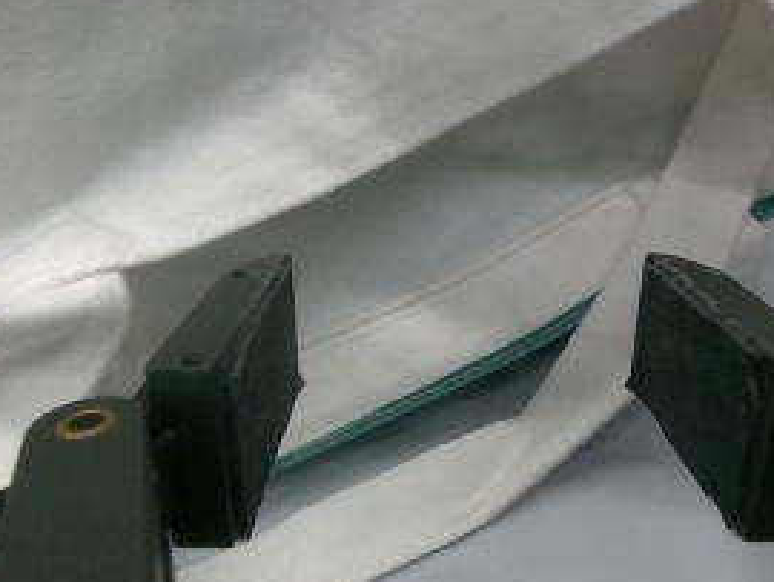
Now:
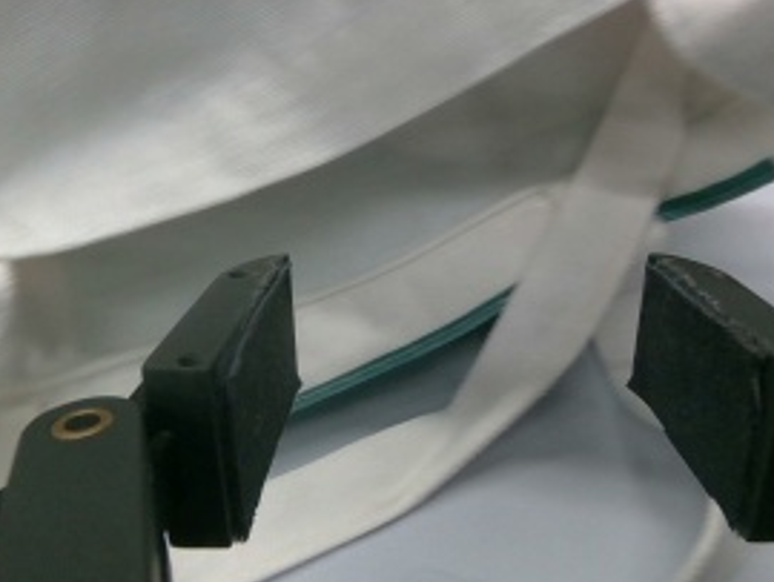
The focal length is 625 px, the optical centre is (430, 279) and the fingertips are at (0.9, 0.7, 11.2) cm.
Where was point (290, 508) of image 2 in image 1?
[366, 520]
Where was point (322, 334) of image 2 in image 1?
[404, 343]
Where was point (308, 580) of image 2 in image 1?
out of view
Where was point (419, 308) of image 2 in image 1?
[503, 314]
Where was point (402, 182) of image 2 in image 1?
[484, 178]
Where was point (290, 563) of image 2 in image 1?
[367, 577]
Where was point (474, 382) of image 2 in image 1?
[551, 388]
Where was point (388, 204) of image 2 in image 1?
[469, 203]
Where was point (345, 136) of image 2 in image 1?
[428, 123]
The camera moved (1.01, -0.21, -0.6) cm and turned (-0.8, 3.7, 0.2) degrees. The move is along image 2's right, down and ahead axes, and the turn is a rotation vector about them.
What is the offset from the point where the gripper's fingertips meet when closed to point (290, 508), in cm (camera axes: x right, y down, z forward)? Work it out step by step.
Match in image 1: (366, 520)
Lens distortion: small
Corrected for the turn = (366, 520) rotated by (0.8, -3.7, -0.2) degrees = (326, 512)
Parallax in x = 326 - 290 = 36 px
Pixels from centre = 326 - 430 = -104 px
Depth = (focal length × move right - pixels from centre × move ahead) / parallax = (625 × 1.01 - (-104) × (-0.6)) / 36 = (631.25 - 62.4) / 36 = 568.85 / 36 = 15.8 cm
Right of the camera = (x - centre x) × depth / focal length = (290 - 430) × 15.8 / 625 = -3.5 cm
Down from the camera = (y - centre y) × depth / focal length = (508 - 279) × 15.8 / 625 = 5.8 cm
Offset = (right, down, depth) - fingertips = (-3.5, 5.8, 15.8) - (0.9, 0.7, 11.2) = (-4.4, 5.1, 4.6) cm
Between the fingers? no
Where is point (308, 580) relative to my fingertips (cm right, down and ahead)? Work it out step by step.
Match in image 1: out of view, so can't triangulate
Estimated depth ≈ 15.6 cm
Right of the camera = (x - centre x) × depth / focal length = (308 - 430) × 15.6 / 625 = -3.0 cm
Down from the camera = (y - centre y) × depth / focal length = (580 - 279) × 15.6 / 625 = 7.5 cm
Offset = (right, down, depth) - fingertips = (-3.0, 7.5, 15.6) - (0.9, 0.7, 11.2) = (-3.9, 6.8, 4.4) cm
Between the fingers? no
